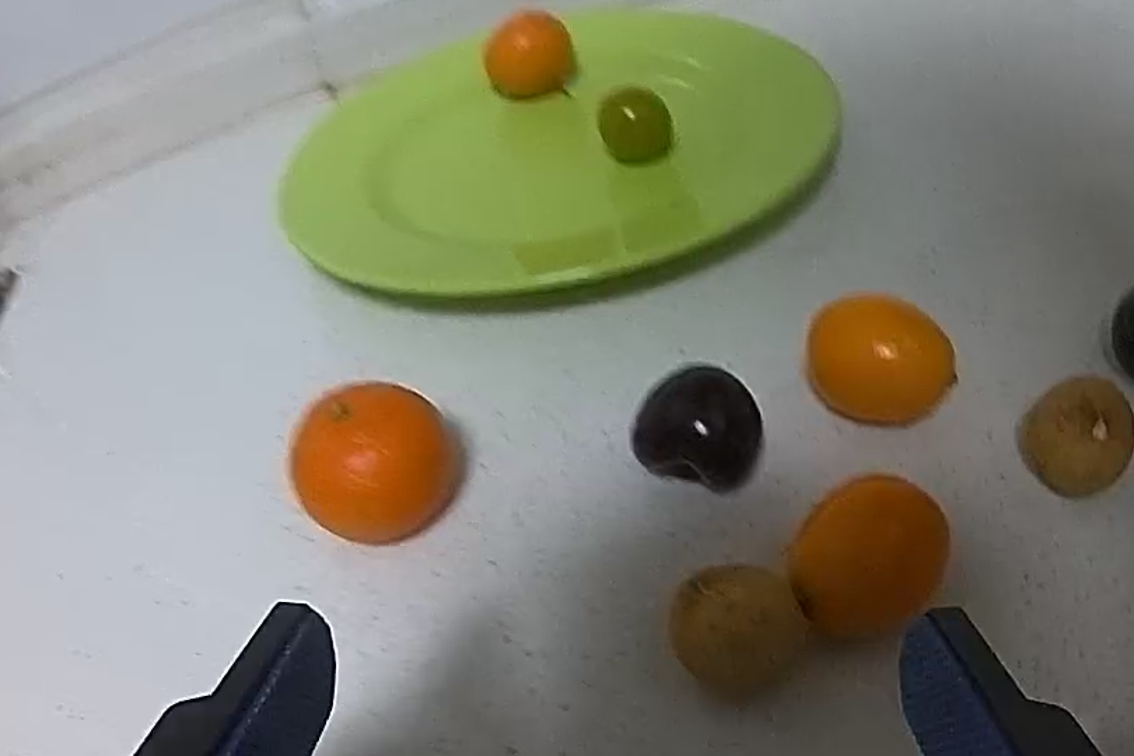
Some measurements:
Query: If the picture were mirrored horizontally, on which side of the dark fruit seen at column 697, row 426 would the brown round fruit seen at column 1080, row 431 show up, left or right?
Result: Left
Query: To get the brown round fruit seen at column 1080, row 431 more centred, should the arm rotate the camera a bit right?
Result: Yes
